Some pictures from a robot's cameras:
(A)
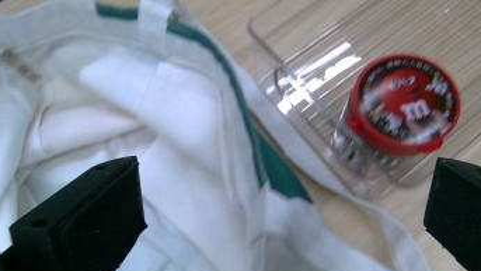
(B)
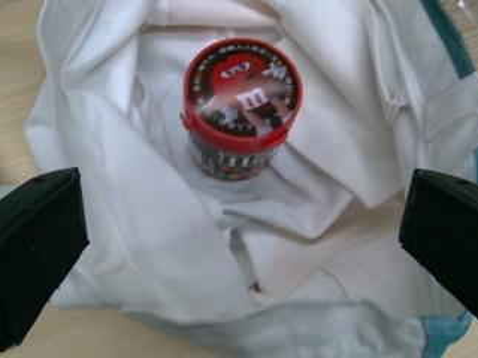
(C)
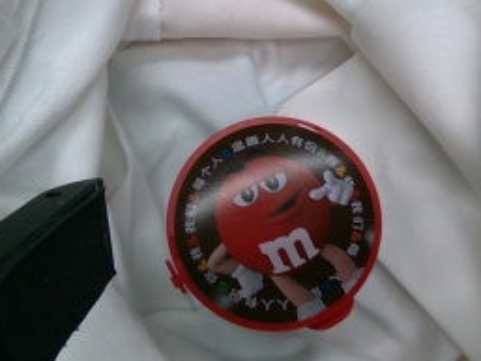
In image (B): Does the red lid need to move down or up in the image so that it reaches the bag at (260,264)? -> down
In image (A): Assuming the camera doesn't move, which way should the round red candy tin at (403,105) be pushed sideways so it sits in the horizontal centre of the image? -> left
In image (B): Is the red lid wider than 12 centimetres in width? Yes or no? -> no
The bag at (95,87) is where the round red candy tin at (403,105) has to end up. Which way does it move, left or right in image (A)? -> left
